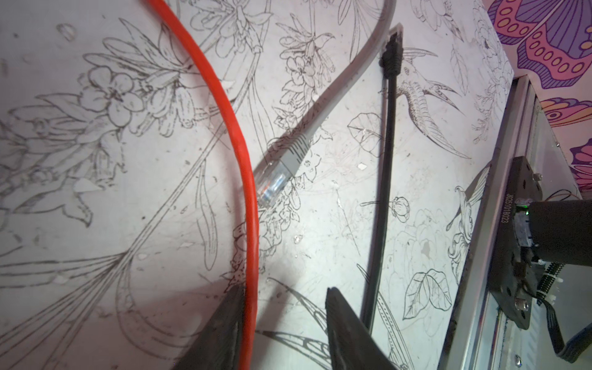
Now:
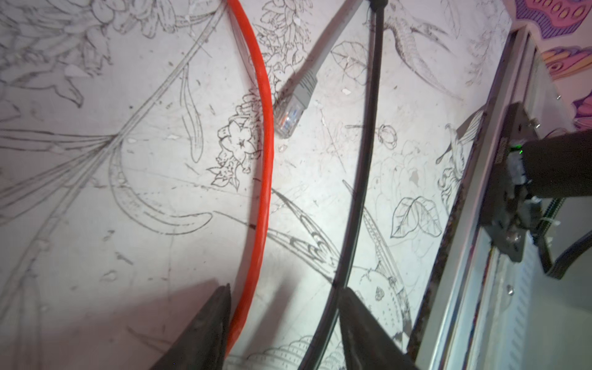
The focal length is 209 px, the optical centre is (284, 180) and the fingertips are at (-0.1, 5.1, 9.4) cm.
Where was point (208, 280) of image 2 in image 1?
out of view
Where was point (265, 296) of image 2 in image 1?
out of view
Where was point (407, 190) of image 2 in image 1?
[419, 264]
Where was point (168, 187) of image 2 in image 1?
[179, 304]
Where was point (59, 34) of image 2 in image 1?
[70, 145]
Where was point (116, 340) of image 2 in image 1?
out of view
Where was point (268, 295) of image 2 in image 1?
out of view
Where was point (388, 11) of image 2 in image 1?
[402, 76]
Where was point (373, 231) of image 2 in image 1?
[386, 316]
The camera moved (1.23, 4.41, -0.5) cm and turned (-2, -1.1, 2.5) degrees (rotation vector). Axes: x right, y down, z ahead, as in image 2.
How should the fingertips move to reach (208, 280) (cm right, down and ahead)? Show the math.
In image 1: out of view, so can't triangulate
Estimated depth ~ 9.7 cm
Right of the camera ~ -3.5 cm
Down from the camera ~ 4.3 cm
Offset = (right, down, depth) - fingertips = (-3.5, 4.3, 9.7) - (-0.1, 5.1, 9.4) = (-3.4, -0.8, 0.3) cm
If I closed now, would that point be between the fingertips? maybe
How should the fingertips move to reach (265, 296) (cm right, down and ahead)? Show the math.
In image 1: out of view, so can't triangulate
Estimated depth ~ 10.8 cm
Right of the camera ~ -0.9 cm
Down from the camera ~ 5.6 cm
Offset = (right, down, depth) - fingertips = (-0.9, 5.6, 10.8) - (-0.1, 5.1, 9.4) = (-0.8, 0.5, 1.4) cm
If I closed now, would that point be between the fingertips? maybe
